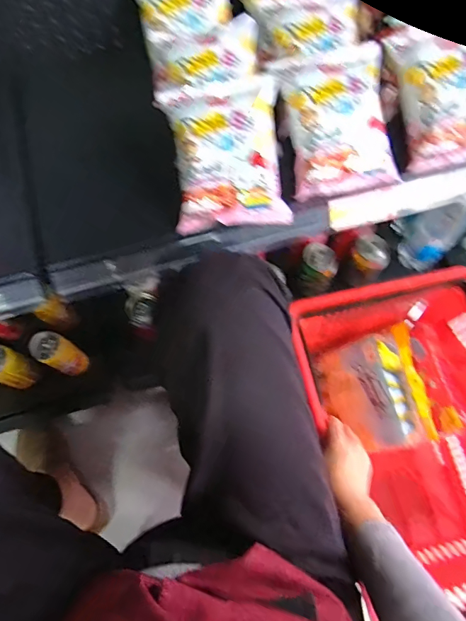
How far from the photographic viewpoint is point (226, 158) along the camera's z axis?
0.52m

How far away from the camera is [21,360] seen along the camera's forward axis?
0.74m

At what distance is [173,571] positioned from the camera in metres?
0.42

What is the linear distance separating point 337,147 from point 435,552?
693 millimetres

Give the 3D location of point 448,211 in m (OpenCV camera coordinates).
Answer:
(0.381, -0.176, 0.764)

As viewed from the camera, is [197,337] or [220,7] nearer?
[197,337]

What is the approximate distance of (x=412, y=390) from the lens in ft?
2.30

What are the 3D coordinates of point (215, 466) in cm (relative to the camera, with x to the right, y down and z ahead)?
(-1.8, 16.0, 44.5)

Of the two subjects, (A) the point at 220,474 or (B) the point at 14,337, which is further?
(B) the point at 14,337

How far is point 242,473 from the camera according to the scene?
17.32 inches

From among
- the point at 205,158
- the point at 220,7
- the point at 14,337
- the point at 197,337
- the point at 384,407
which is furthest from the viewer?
the point at 14,337

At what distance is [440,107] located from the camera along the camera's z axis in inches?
21.34

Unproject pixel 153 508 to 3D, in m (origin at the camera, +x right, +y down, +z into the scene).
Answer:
(-0.141, 0.351, 0.768)

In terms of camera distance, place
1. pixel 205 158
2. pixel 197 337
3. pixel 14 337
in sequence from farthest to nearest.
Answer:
pixel 14 337 > pixel 205 158 > pixel 197 337

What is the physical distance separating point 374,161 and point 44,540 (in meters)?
0.60

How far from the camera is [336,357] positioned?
0.79 m

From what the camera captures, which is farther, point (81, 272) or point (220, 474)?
point (81, 272)

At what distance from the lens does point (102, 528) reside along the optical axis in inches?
31.00

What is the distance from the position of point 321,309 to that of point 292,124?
0.934 ft

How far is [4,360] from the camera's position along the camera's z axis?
696 millimetres

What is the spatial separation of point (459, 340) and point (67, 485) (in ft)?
2.35

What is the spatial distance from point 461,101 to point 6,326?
2.613 ft

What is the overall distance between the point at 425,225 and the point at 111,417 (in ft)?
2.31
